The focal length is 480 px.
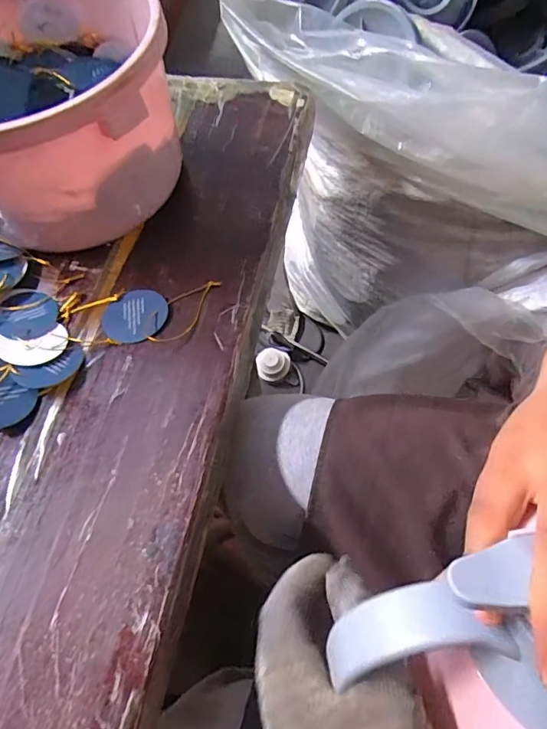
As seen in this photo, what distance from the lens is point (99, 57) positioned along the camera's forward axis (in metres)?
0.448

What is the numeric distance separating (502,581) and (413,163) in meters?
0.470

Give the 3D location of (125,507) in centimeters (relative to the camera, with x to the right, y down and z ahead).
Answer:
(-9.9, 9.6, 32.3)

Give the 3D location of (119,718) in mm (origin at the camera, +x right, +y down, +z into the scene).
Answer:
(-86, 198, 269)

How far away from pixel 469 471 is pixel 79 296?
343 mm

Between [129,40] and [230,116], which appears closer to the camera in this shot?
[129,40]

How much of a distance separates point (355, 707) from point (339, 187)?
0.597 metres

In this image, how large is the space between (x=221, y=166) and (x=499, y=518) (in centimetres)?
40.7

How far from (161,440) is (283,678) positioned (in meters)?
0.174

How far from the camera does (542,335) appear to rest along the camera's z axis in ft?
1.923

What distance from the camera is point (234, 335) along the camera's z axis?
0.381 metres

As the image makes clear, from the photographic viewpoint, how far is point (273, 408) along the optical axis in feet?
1.375

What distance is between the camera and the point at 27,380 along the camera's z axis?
36.0 cm

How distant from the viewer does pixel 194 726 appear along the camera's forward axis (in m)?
0.369

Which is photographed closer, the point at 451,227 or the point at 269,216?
the point at 269,216

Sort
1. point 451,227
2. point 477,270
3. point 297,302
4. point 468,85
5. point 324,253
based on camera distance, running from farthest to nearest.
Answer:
point 297,302, point 324,253, point 477,270, point 451,227, point 468,85

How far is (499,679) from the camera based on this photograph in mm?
198

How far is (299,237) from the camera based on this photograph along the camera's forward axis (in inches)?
40.31

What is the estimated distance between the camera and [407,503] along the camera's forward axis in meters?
0.365

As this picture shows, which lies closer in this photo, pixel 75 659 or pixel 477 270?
pixel 75 659

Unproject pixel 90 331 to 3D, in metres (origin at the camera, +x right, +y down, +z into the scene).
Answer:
(-0.148, -0.027, 0.388)

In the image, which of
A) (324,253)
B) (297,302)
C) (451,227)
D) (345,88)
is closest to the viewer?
(345,88)

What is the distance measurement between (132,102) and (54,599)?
0.333 metres
